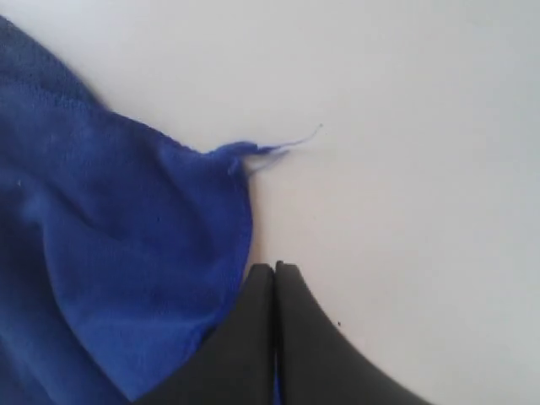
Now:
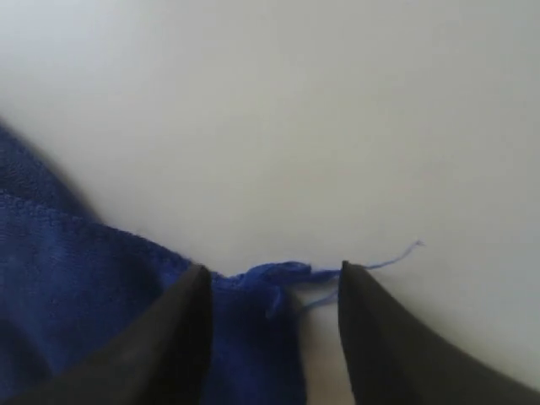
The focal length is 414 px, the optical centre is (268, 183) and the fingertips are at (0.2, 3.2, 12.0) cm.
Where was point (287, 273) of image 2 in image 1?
[242, 149]
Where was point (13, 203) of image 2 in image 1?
[52, 98]
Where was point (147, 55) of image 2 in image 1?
out of view
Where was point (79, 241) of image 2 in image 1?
[102, 124]
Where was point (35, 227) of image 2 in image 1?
[70, 114]
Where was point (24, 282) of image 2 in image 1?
[63, 151]
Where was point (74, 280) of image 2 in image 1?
[100, 150]
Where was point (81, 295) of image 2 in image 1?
[105, 160]
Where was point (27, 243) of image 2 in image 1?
[64, 125]
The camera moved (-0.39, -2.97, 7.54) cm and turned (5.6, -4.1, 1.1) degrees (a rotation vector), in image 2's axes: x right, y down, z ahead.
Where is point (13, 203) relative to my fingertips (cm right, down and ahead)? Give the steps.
Same point in image 1: (52, 98)
Lens distortion: small
With the camera's turn undone = (52, 98) rotated by (-5.6, 4.1, -1.1) degrees = (90, 145)
Shift in x = 90 - 13 = 77 px
Pixels from centre = 90 - 268 = -178 px
Depth = (focal length * move right - pixels from centre * move ahead) / shift = (414 * (-0.39) - (-178) * 7.54) / 77 = (-161.46 - (-1342.12)) / 77 = 1180.66 / 77 = 15.3 cm
Right of the camera = (x - centre x) * depth / focal length = (13 - 268) * 15.3 / 414 = -9.4 cm
Down from the camera = (y - centre y) * depth / focal length = (203 - 183) * 15.3 / 414 = 0.7 cm
From the fingertips = (right, down, depth) - fingertips = (-9.4, 0.7, 15.3) - (0.2, 3.2, 12.0) = (-9.6, -2.5, 3.3) cm
Between the fingers? no
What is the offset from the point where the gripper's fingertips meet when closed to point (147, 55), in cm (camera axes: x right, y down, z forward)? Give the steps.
Same point in image 1: out of view, so can't triangulate
Estimated depth: about 15.4 cm
Right of the camera = (x - centre x) * depth / focal length = (147 - 268) * 15.4 / 414 = -4.5 cm
Down from the camera = (y - centre y) * depth / focal length = (55 - 183) * 15.4 / 414 = -4.8 cm
From the fingertips = (right, down, depth) - fingertips = (-4.5, -4.8, 15.4) - (0.2, 3.2, 12.0) = (-4.7, -8.0, 3.4) cm
Between the fingers? no
